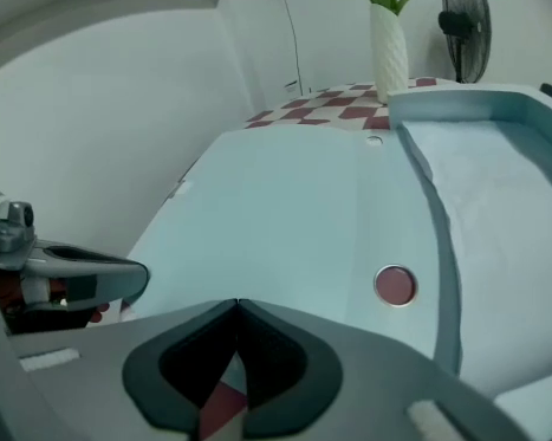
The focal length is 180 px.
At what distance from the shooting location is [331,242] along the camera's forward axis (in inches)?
5.52

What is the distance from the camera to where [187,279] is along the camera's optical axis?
138 mm

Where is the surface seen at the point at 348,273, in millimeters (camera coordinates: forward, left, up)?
(128, -53, -38)

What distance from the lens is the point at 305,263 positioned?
5.30 inches

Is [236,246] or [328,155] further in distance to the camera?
[328,155]

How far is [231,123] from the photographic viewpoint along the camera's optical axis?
0.95 meters

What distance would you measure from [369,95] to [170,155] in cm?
76.0

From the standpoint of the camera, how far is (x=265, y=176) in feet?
0.65

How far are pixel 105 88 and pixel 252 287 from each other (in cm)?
79.6

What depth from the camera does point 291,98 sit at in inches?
51.98

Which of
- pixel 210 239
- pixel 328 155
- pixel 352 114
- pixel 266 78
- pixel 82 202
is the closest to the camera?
pixel 210 239

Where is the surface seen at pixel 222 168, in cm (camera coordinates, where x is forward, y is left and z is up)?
(23.9, 7.4, 7.4)

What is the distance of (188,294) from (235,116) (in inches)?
43.77

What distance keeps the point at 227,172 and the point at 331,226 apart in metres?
0.15

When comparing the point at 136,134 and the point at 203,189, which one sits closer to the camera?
the point at 203,189

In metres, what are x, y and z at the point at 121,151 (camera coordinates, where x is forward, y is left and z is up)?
(0.478, 0.557, 0.256)

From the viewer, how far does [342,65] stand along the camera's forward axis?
45.85 inches

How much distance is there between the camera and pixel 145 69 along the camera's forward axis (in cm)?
45.8

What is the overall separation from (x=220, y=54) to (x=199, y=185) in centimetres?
104.9

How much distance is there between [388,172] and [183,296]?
0.22 m

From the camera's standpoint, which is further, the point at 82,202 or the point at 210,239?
the point at 82,202

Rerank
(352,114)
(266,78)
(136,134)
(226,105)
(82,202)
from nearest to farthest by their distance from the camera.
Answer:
(352,114) → (82,202) → (136,134) → (226,105) → (266,78)

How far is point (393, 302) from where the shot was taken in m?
0.12
